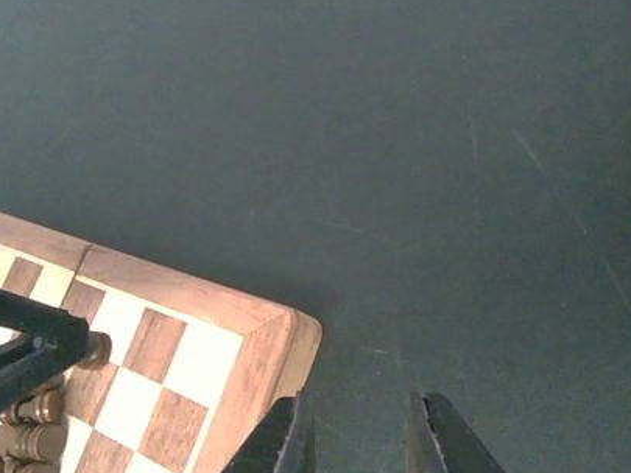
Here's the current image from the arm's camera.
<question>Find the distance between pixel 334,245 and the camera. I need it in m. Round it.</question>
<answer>0.30 m</answer>
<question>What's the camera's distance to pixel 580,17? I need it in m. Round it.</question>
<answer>0.28 m</answer>
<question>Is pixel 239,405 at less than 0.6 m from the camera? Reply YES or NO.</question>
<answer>YES</answer>
